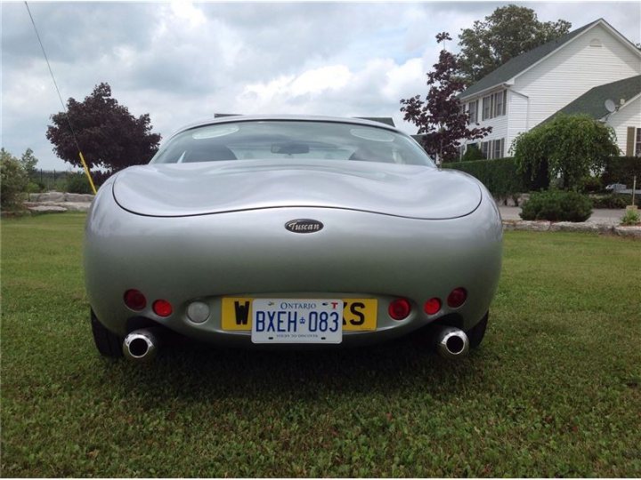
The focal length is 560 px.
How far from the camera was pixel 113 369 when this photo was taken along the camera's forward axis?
247 centimetres

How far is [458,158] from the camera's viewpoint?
31594mm

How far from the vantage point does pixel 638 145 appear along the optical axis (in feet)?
76.6

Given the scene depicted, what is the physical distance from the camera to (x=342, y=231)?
6.07 ft

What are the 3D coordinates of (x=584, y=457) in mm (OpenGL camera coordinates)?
(830, -684, -1764)

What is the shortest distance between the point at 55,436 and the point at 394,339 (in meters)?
1.21

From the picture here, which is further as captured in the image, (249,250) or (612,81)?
(612,81)

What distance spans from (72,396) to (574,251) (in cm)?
654

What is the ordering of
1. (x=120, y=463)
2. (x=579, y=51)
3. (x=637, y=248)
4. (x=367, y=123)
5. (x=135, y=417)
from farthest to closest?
(x=579, y=51) > (x=637, y=248) > (x=367, y=123) > (x=135, y=417) > (x=120, y=463)

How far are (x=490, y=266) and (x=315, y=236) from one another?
2.24ft

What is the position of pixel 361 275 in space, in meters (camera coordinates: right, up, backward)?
(0.14, -0.12, -1.87)

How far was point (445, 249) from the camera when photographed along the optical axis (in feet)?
6.33

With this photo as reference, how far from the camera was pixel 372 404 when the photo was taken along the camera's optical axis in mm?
2123

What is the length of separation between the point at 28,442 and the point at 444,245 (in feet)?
4.97

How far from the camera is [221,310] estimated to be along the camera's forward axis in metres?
1.92

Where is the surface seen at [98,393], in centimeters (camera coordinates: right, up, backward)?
(-88, -61, -222)

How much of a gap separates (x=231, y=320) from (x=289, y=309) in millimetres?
206

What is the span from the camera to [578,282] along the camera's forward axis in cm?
476

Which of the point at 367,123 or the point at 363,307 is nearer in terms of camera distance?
the point at 363,307

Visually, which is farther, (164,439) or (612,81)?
(612,81)

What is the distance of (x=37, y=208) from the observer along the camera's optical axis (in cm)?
1458

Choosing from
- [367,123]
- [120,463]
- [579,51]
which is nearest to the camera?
[120,463]

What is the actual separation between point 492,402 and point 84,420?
4.97 ft
